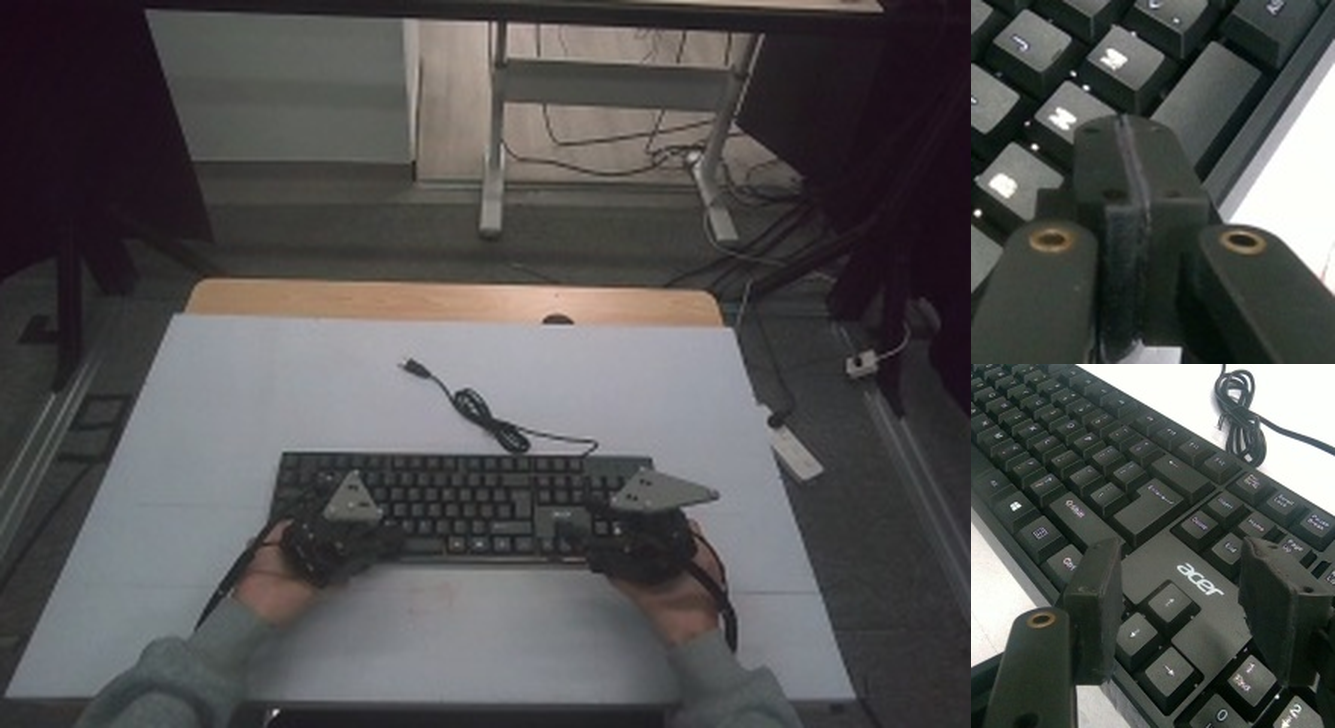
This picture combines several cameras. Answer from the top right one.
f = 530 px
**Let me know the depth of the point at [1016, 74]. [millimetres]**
117 millimetres

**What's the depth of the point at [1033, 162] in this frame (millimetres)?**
106 millimetres

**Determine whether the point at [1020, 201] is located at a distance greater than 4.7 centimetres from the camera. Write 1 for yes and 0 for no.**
1

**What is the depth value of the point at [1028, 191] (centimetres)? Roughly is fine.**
10 centimetres

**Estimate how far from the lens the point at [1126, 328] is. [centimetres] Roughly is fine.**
9 centimetres

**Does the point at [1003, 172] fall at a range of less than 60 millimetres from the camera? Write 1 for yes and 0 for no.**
0

